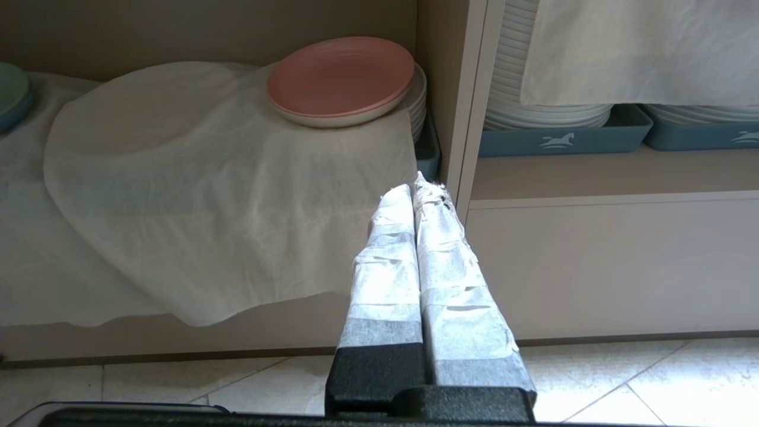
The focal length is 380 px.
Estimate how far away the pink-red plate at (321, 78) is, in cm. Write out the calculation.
Actual span ≈ 19.1 cm
Opposite edges: (267, 83), (414, 71)
Span in pixels = √((414 - 267)² + (83 - 71)²) = 147 px
Distance from the camera = focal length · actual span / span in pixels = 380 · 19.1 / 147 = 49.4 cm
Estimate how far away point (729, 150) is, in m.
0.531
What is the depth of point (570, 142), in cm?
50.9
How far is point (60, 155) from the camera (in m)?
0.449
